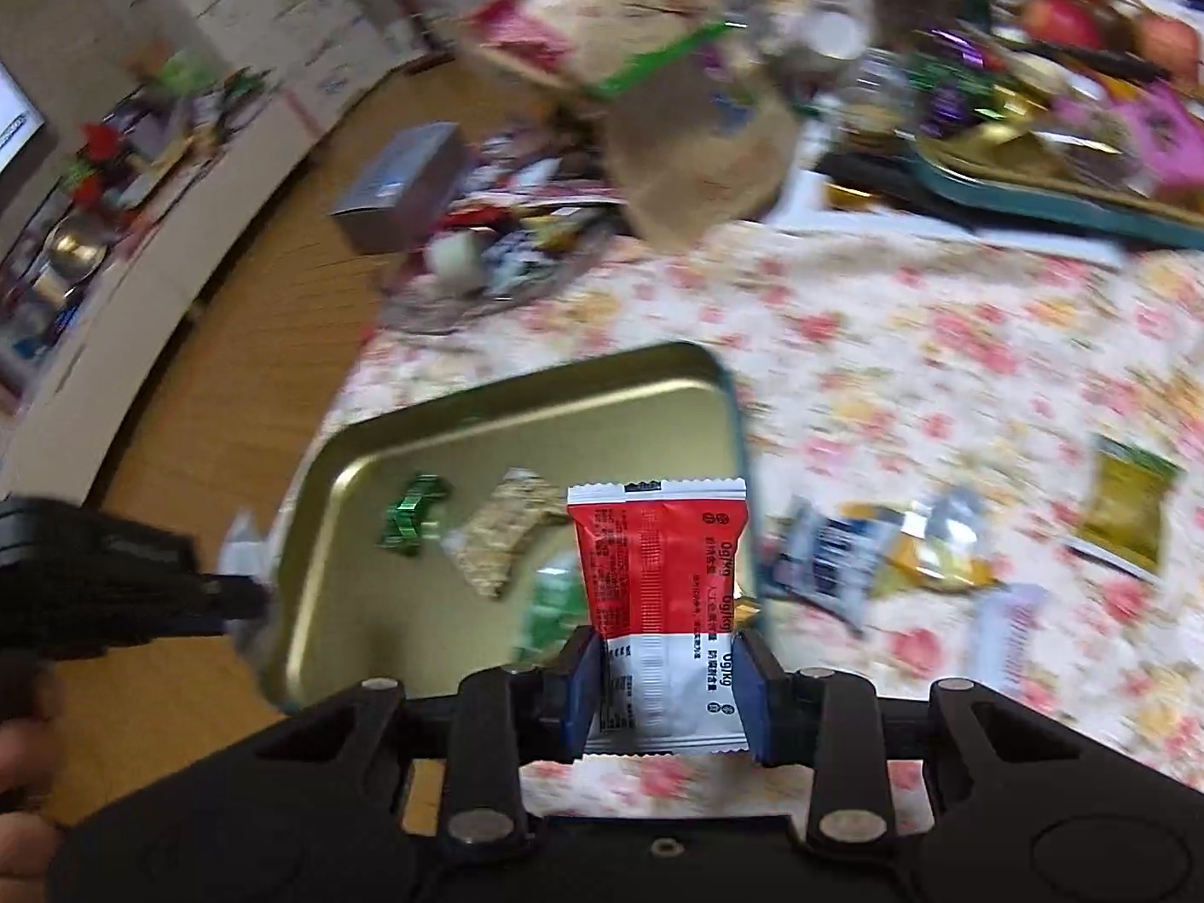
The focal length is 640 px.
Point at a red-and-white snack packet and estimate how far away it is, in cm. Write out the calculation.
Position in the image: (660, 578)
Endpoints: (657, 480), (660, 752)
Span in the image = sqrt((660 - 657)^2 + (752 - 480)^2) = 272 px
True span ≈ 6.3 cm
Depth = focal length * true span / span in the image = 640 * 6.3 / 272 = 14.8 cm
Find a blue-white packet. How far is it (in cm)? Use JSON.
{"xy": [835, 552], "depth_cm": 27.6}
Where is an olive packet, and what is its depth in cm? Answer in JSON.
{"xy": [1129, 510], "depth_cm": 24.8}
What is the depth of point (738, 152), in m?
0.395
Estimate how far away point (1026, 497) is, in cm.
28.4
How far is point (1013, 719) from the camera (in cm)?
7.5
